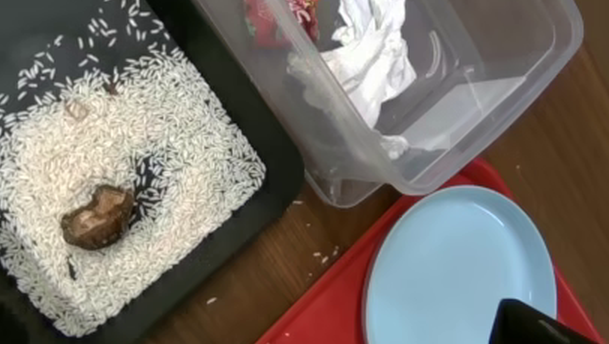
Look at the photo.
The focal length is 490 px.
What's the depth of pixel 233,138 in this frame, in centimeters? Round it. Roughly 33 cm from the viewpoint.
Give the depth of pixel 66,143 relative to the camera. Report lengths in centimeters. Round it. It's roughly 28 cm from the lens.
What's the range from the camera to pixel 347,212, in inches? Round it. 15 in, roughly.
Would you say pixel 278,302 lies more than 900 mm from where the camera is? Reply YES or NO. NO.
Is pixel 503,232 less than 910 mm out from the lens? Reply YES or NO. YES.
